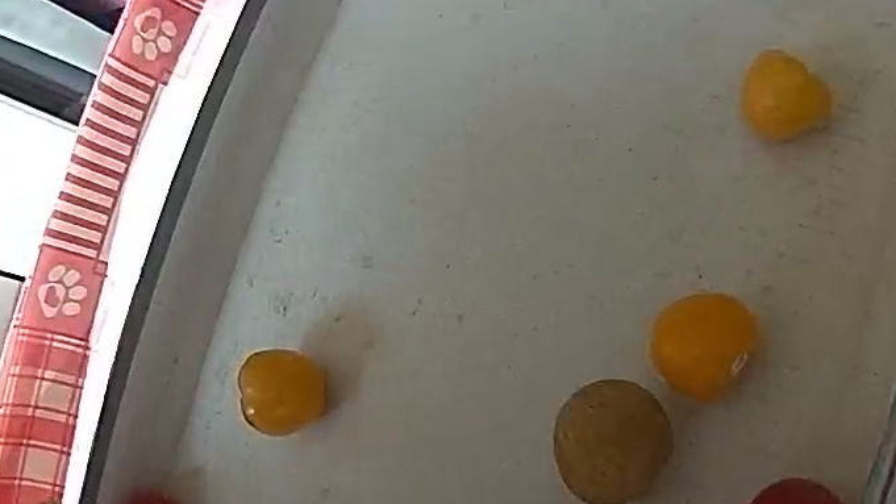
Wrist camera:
<question>With y measured upward from the image's bottom edge, which of the brownish-yellow round fruit near <611, 430> or the orange fruit near <705, 336> comes first when sorting by y ascending?</question>
<answer>the brownish-yellow round fruit</answer>
<question>In a NumPy image array indexed as img[row, col] with row 0 at the top, is the row index of the orange fruit near <705, 336> smaller than that of the brownish-yellow round fruit near <611, 430>?</question>
<answer>yes</answer>
<question>Because of the brownish-yellow round fruit near <611, 430>, which side of the frame is the safe lane, right or left?</question>
<answer>left</answer>
<question>Sliding the orange fruit near <705, 336> straight sideways out of the frame, which way is the longer trip, left or right?</question>
<answer>left</answer>
